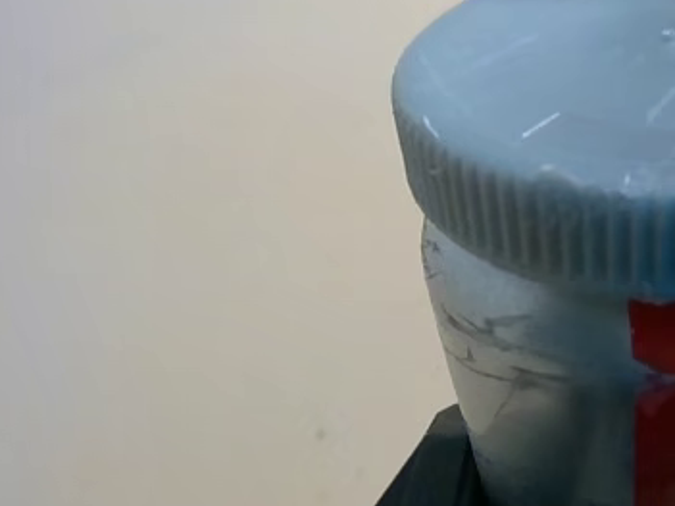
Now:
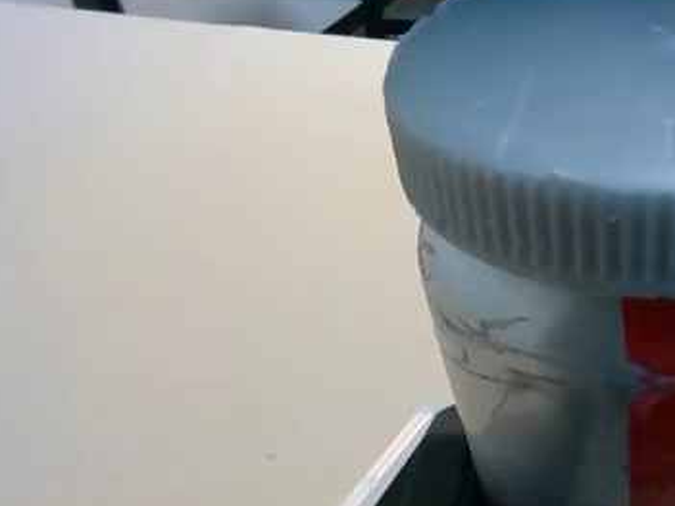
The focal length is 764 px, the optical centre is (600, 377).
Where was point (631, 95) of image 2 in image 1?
moved
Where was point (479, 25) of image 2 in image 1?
moved
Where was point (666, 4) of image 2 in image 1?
moved
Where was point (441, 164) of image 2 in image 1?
on the gripper
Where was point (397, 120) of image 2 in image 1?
on the gripper
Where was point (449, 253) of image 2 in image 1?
on the gripper
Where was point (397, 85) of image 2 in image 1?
on the gripper
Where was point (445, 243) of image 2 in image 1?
on the gripper
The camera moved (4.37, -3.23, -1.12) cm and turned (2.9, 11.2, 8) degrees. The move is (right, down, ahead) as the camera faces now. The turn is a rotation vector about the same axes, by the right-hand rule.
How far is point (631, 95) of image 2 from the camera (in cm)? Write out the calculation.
In image 1: it moved, so can't triangulate
Depth ~ 6.2 cm
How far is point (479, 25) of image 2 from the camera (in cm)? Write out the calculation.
In image 1: it moved, so can't triangulate
Depth ~ 7.2 cm
